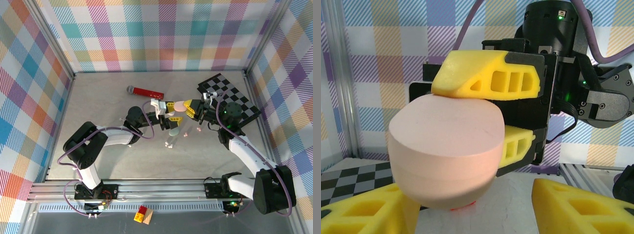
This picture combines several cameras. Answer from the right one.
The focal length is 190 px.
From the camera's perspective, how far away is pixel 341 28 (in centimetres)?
59.8

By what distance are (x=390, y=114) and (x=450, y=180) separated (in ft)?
2.245

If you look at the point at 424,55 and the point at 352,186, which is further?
the point at 424,55

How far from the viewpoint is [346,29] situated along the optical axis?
608mm

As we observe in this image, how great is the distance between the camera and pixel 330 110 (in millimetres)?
614

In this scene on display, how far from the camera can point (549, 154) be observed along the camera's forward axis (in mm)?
638

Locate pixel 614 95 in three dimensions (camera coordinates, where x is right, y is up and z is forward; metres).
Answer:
(0.144, 0.023, 0.196)

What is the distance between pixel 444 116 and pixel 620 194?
37.9 cm

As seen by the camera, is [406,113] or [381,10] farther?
[381,10]

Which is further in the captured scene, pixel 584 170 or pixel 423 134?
pixel 584 170

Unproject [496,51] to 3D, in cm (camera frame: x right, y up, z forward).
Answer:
(1.1, 3.3, 9.5)

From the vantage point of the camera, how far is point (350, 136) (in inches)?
26.73

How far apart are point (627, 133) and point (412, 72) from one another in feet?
2.323

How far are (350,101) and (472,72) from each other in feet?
2.331

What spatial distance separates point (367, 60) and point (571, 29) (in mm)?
636

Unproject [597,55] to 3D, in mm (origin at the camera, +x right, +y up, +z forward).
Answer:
(130, 66, 201)

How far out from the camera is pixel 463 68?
9.2 centimetres

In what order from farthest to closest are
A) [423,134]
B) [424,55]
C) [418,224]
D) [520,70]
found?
[424,55] > [418,224] > [520,70] > [423,134]

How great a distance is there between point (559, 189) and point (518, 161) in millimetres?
44

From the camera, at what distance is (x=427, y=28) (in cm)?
58.3

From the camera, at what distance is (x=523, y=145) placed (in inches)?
4.75

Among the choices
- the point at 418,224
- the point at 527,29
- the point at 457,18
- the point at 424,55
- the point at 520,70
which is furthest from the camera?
the point at 424,55

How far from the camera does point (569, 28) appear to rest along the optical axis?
0.188 m
